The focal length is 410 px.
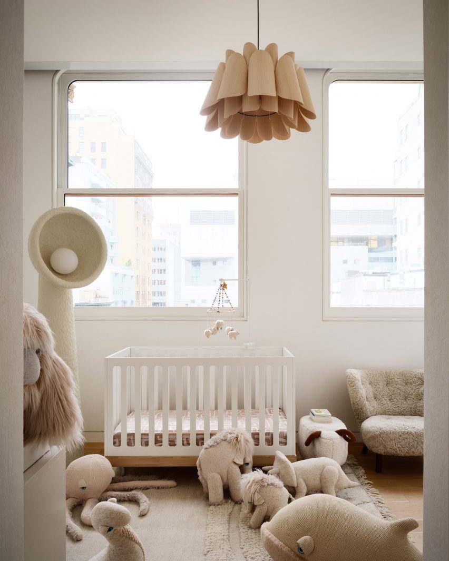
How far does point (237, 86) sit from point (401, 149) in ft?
6.63

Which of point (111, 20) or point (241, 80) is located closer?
point (241, 80)

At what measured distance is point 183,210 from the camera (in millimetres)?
3025

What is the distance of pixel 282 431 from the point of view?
2.23 meters

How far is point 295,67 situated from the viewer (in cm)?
152

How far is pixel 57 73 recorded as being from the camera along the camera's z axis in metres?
2.90

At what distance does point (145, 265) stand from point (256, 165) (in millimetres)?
1092

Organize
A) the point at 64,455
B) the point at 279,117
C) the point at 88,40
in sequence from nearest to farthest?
the point at 64,455 → the point at 279,117 → the point at 88,40

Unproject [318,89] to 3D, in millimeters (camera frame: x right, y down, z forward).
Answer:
(671, -1360, 2908)

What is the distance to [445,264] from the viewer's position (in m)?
0.76

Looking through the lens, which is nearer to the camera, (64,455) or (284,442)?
(64,455)

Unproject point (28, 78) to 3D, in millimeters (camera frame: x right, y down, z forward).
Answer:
(-1389, -1436, 2895)

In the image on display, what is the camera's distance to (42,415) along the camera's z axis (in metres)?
1.14

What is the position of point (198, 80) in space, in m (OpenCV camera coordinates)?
(-0.19, -1.47, 2.99)

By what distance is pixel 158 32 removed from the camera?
241 centimetres

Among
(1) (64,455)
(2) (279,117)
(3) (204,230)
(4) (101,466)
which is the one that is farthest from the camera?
(3) (204,230)

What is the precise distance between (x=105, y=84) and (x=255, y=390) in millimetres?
2476

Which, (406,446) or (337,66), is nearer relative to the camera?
(406,446)

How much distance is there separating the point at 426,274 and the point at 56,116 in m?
2.93

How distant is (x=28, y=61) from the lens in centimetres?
272

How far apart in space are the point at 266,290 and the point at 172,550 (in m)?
1.71

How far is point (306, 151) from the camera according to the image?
292 centimetres

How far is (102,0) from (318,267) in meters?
2.05
